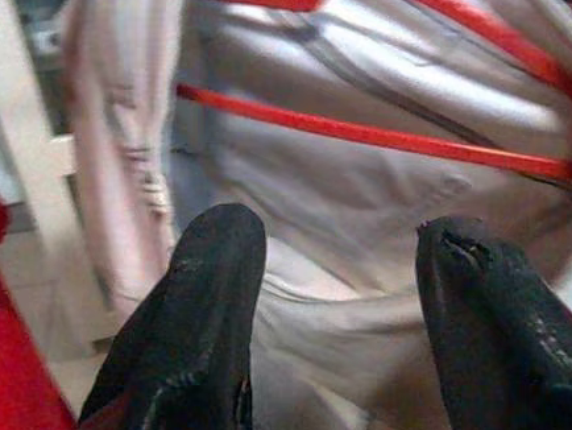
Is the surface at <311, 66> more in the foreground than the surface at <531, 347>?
no

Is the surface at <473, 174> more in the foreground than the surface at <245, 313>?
no

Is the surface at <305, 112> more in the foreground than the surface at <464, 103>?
no

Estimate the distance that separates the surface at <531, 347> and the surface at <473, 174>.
roughly 6.8 inches

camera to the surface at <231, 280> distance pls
roughly 2.9 inches

